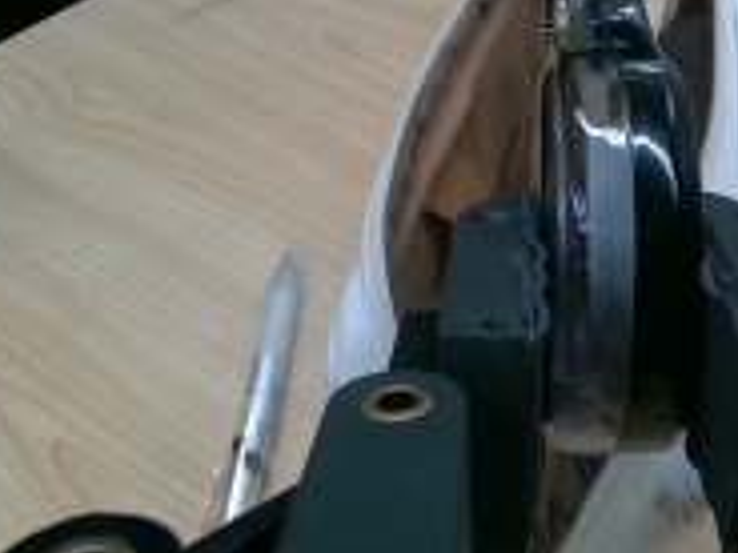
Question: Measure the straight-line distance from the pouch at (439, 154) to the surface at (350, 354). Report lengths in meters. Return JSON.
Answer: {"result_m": 0.062}

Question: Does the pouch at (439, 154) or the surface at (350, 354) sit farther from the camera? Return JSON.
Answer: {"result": "pouch at (439, 154)"}

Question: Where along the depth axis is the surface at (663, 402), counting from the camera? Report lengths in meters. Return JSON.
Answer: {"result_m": 0.089}

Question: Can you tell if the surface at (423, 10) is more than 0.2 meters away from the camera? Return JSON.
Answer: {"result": true}

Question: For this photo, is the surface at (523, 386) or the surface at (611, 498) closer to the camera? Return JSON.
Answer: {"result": "surface at (523, 386)"}

